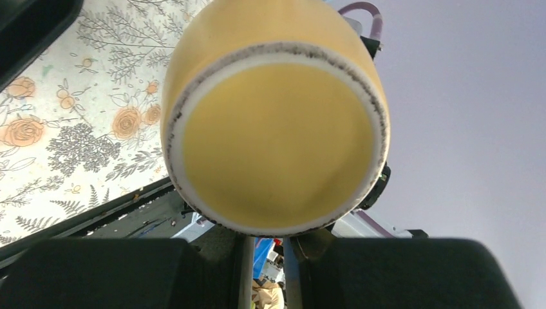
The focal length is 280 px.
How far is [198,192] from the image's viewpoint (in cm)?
7.2

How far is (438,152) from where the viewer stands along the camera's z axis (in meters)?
0.714

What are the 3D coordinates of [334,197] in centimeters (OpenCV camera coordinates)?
(1.6, 1.1, 7.5)

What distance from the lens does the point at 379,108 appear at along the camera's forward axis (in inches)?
2.51

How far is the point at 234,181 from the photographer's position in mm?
71

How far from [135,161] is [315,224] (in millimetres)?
356

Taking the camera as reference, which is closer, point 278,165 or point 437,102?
point 278,165

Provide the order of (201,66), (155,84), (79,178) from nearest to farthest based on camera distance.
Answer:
(201,66)
(79,178)
(155,84)

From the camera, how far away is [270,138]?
6.5 cm

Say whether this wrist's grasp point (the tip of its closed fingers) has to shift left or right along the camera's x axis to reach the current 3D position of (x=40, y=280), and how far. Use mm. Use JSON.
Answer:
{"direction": "left", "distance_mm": 24}

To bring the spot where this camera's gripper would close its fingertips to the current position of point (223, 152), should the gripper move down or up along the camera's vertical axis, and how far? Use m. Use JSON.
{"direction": "up", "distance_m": 0.020}

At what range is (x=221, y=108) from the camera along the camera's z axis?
6.1 centimetres

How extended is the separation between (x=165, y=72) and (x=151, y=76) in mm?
21

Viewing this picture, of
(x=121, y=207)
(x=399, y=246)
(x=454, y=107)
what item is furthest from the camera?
(x=454, y=107)

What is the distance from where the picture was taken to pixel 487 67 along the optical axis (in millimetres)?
630

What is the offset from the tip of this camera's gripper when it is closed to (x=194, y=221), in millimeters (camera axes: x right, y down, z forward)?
(-174, 122, 464)

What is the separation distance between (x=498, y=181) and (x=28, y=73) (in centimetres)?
88.9

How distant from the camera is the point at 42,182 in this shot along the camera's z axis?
0.270 meters

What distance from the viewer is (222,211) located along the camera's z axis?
0.075 meters

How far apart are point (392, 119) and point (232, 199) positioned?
2.447 feet

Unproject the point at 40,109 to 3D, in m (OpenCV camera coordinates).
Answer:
(-0.206, -0.043, 0.241)

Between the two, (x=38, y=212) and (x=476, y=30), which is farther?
(x=476, y=30)

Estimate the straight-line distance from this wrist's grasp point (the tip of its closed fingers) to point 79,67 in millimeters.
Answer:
233

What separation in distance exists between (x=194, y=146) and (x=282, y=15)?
0.036 meters

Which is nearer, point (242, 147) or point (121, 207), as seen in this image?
point (242, 147)

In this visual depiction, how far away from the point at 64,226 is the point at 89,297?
14.48 inches

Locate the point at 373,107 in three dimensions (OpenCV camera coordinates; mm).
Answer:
(23, -11, 63)
